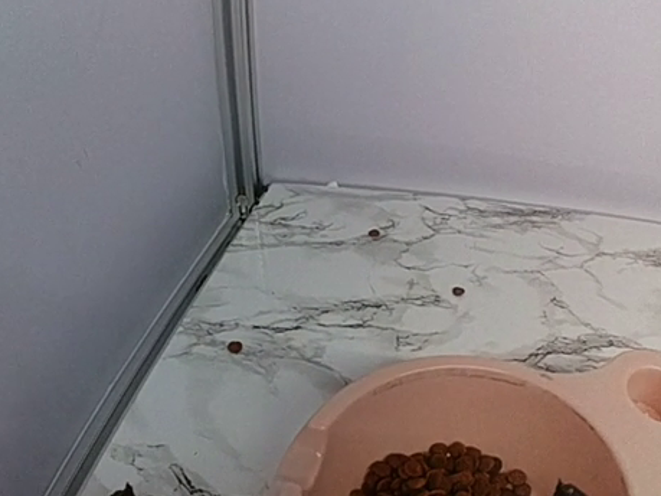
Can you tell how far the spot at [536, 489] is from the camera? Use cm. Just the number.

19.1

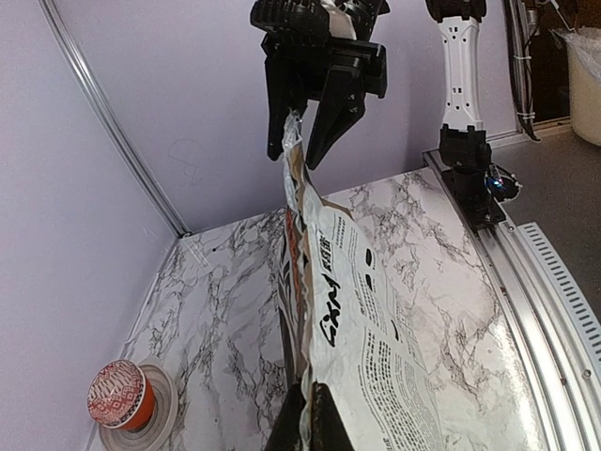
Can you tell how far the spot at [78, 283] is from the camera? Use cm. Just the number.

54.4

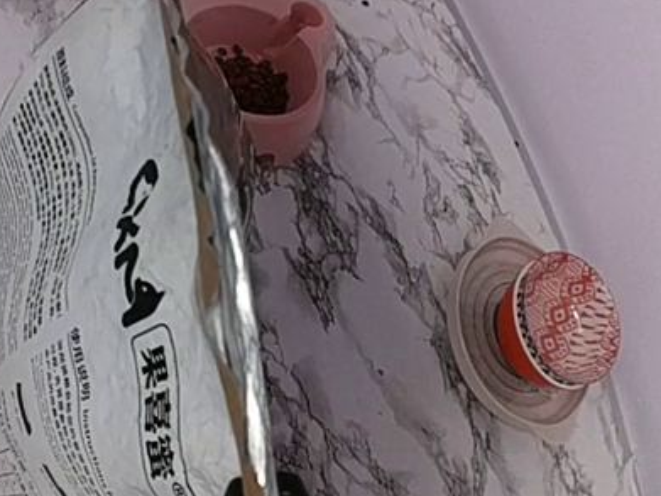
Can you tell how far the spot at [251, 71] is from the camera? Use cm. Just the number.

48.9

